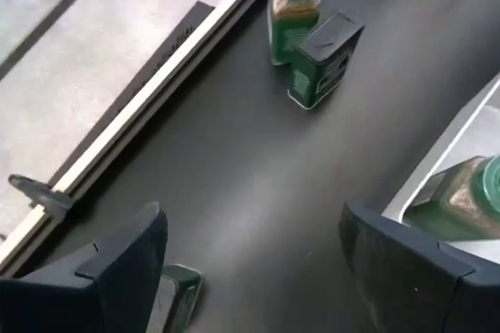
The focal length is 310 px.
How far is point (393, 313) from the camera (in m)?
0.08
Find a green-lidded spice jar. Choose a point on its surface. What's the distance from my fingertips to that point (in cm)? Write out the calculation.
Where the fingertips would meet: at (252, 218), depth ~ 11.0 cm
Green-lidded spice jar: at (466, 208), depth ~ 19.2 cm
Ahead = object depth - fingertip depth = 19.2 - 11.0 = 8.2 cm
Right of the fingertips ~ 14.3 cm
Down from the fingertips ~ 0.8 cm
Straight-line distance = sqrt(ahead**2 + right**2 + down**2) = sqrt(8.2**2 + 14.3**2 + 0.8**2) = 16.5 cm
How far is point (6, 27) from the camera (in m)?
1.59
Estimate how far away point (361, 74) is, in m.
0.33
